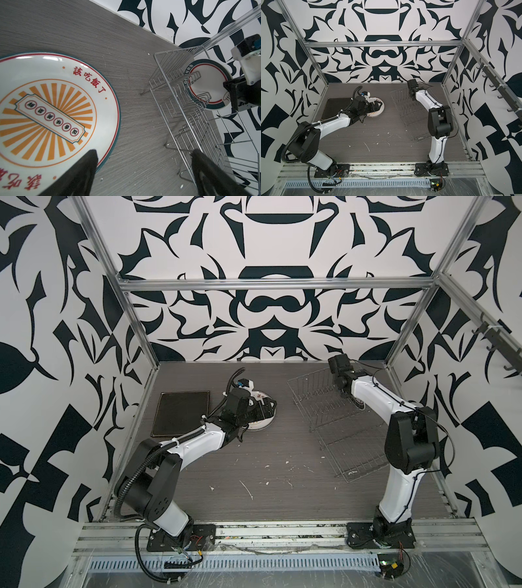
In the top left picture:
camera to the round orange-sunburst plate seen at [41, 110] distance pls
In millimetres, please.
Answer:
approx. 188 mm
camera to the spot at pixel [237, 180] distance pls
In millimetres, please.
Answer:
approx. 500 mm
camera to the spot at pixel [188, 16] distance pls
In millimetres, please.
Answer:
approx. 430 mm
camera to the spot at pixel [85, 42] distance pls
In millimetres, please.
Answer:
approx. 264 mm
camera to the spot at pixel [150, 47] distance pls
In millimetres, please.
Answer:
approx. 398 mm
